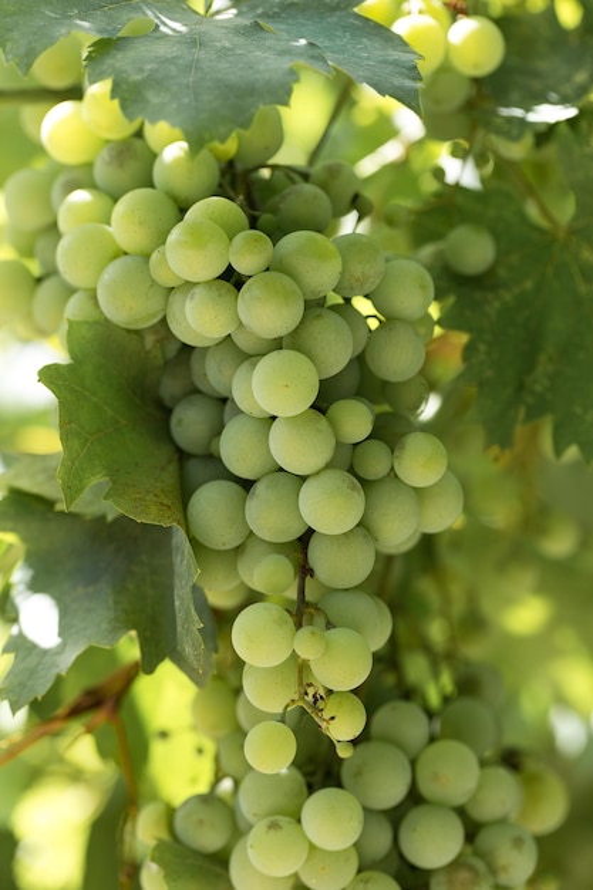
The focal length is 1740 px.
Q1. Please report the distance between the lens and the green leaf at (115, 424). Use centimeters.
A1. Looks like 41.4 cm.

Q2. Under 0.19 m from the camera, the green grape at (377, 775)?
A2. No.

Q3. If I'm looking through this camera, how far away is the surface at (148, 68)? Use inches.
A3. I'd estimate 15.7 in.

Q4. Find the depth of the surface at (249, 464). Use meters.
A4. I'd estimate 0.397 m.

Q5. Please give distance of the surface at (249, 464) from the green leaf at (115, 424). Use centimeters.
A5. That's roughly 3.8 cm.

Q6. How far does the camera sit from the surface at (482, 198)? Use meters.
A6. It's about 0.492 m away.

